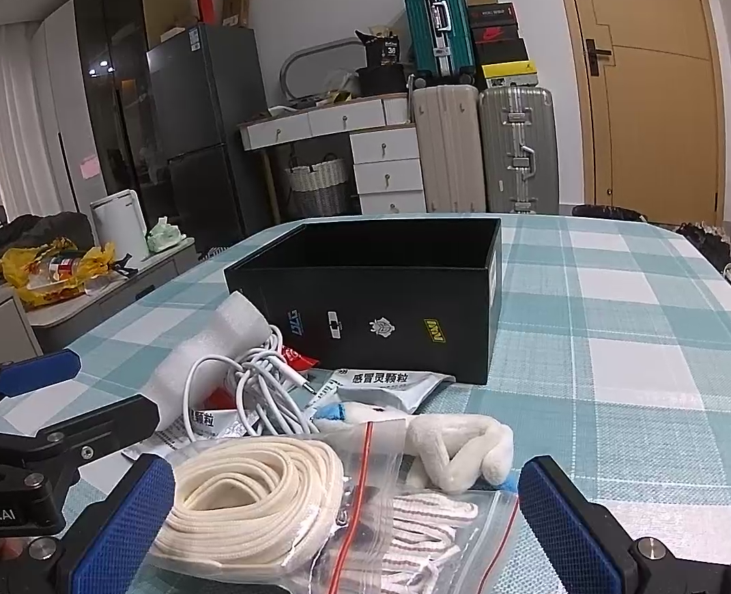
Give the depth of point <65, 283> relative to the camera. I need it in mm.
903 millimetres.
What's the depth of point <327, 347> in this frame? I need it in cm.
27.6 centimetres.
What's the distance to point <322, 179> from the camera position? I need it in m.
2.167 metres.
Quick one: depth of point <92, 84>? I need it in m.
2.373 metres.
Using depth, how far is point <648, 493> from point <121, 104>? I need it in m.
3.286 metres.
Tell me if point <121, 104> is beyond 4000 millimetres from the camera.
No.
